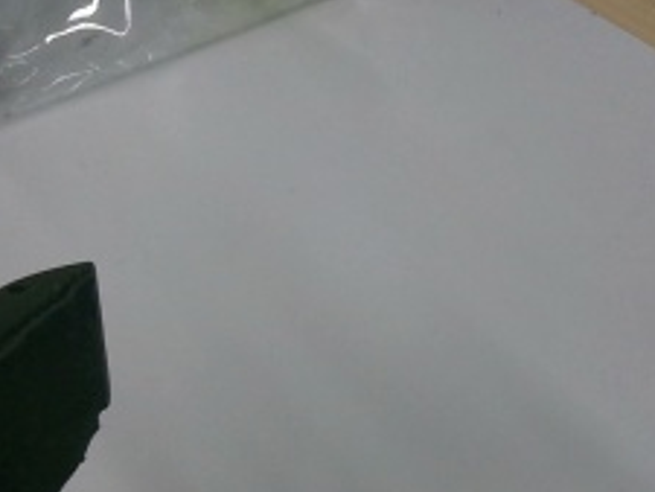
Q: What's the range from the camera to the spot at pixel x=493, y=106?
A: about 0.320 metres
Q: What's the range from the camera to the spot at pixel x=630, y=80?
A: about 0.341 metres
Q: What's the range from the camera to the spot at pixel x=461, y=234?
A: about 0.268 metres
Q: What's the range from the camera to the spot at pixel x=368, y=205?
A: about 0.274 metres
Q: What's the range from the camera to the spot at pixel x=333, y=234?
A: about 0.263 metres
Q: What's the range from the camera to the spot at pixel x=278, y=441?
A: about 0.210 metres
